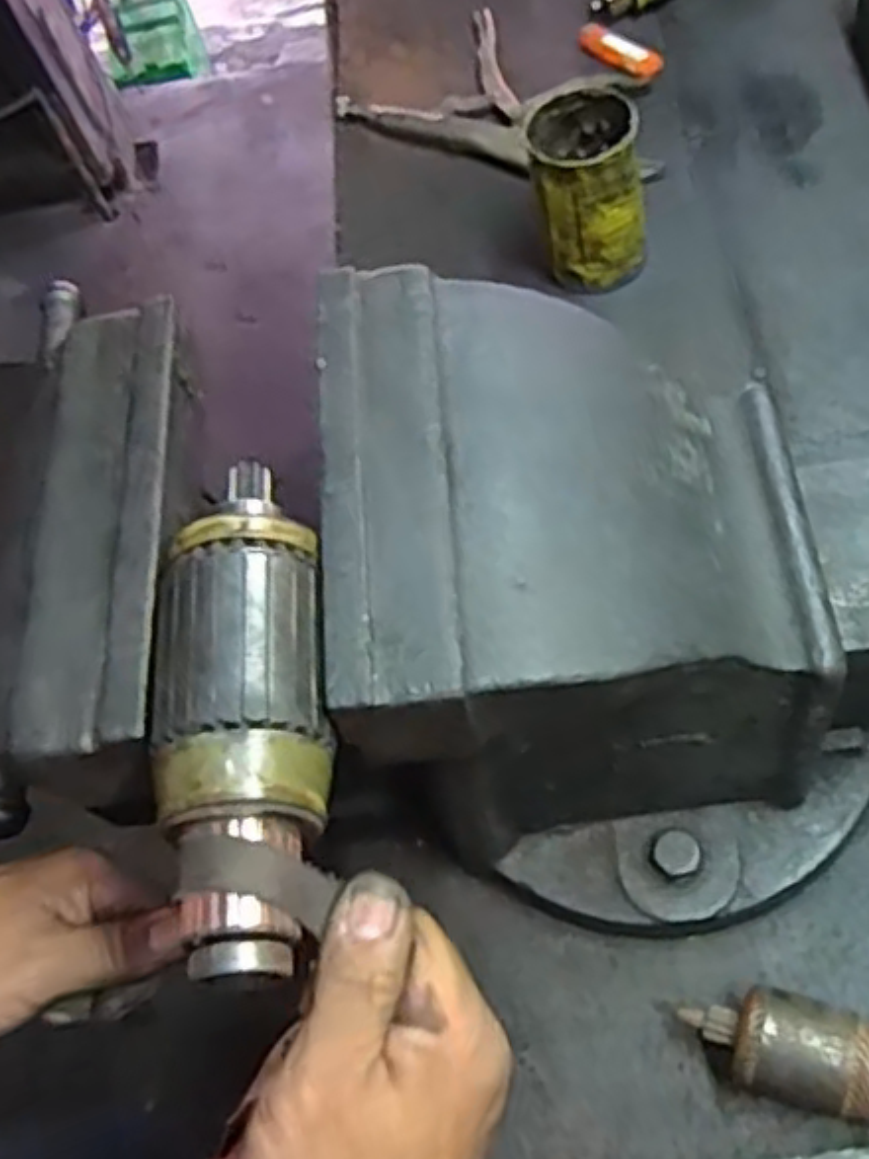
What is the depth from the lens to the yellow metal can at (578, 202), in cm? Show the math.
Edges: (581, 89), (594, 292)
Real size parallel to the image plane ≈ 14.0 cm
Apparent size = √((594 − 581)² + (292 − 89)²) = 203 px
Focal length ≈ 1110 px
Distance = focal length × real size / apparent size = 1110 × 14.0 / 203 = 76.6 cm
